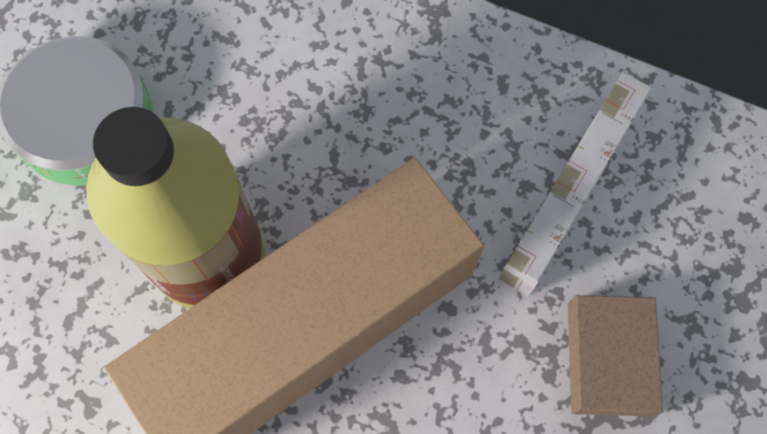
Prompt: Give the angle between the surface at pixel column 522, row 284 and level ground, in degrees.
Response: Roughly 90 degrees

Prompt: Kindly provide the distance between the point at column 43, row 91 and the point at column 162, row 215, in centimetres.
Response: Roughly 18.2 cm

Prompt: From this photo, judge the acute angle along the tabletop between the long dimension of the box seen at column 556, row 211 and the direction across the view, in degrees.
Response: Roughly 58 degrees

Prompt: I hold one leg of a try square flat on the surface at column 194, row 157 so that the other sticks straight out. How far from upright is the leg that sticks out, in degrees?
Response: Roughly 59 degrees

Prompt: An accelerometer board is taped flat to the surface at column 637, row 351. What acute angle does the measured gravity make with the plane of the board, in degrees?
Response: Roughly 90 degrees

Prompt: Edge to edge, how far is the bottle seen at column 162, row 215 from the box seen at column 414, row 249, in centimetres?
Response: Roughly 0.7 cm

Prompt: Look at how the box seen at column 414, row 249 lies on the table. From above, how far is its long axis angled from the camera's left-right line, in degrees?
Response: Roughly 36 degrees

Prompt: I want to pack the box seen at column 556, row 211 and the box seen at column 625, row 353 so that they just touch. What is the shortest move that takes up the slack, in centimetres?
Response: Roughly 2.1 cm

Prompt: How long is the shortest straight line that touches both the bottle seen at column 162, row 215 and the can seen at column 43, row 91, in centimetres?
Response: Roughly 3.9 cm

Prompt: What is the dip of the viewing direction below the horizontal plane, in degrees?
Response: Roughly 73 degrees

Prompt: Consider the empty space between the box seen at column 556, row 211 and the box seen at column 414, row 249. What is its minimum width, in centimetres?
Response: Roughly 1.6 cm

